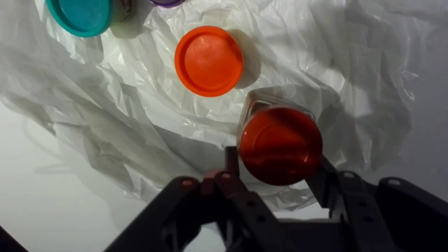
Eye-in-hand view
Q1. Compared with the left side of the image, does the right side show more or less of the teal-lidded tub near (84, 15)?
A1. less

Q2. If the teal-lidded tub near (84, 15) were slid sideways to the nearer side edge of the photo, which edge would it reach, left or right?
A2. left

